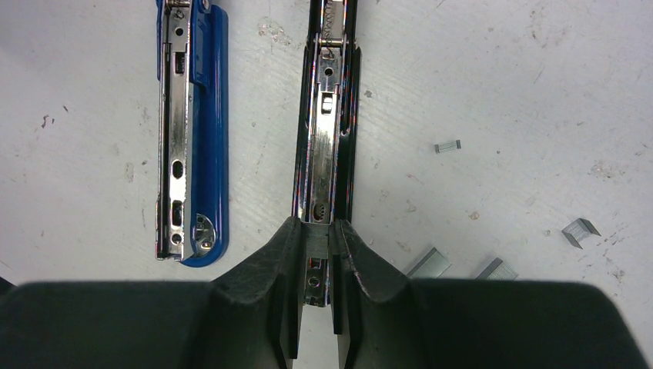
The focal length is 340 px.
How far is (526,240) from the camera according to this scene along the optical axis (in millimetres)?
194

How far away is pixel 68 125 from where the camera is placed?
207 millimetres

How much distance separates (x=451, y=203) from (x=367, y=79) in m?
0.09

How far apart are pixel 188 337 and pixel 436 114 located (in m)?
0.19

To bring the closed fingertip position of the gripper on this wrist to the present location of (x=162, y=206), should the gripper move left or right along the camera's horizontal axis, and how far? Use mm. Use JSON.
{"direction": "left", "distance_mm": 83}

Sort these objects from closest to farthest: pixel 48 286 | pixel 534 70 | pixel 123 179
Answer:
1. pixel 48 286
2. pixel 534 70
3. pixel 123 179

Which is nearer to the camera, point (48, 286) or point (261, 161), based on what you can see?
point (48, 286)

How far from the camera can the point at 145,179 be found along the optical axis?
207 mm

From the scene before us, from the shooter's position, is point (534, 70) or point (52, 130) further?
point (52, 130)

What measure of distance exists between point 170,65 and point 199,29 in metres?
0.02

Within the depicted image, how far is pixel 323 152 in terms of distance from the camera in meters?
0.17

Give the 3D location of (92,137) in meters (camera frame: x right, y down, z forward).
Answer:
(-0.144, -0.029, 0.207)

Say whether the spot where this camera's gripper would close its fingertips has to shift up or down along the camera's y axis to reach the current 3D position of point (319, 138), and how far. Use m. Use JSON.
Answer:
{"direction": "up", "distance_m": 0.041}

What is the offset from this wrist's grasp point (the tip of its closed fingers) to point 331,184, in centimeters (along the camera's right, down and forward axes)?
(0.7, -1.8, 1.7)

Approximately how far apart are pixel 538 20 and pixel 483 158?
0.08m

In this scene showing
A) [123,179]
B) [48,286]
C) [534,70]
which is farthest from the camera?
[123,179]

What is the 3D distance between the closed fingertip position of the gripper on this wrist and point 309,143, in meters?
0.04

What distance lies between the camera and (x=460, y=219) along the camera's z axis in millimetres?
196

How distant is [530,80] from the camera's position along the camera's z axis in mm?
186

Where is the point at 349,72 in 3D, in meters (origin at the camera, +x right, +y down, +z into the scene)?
(0.013, -0.056, 0.168)

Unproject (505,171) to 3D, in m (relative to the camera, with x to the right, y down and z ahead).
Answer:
(0.105, -0.008, 0.192)

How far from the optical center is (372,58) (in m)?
0.19

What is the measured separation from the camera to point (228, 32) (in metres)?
0.20

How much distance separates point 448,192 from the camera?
0.640 feet

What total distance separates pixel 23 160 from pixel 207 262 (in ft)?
0.45

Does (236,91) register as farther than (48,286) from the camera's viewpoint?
Yes

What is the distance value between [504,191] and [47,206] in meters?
0.28
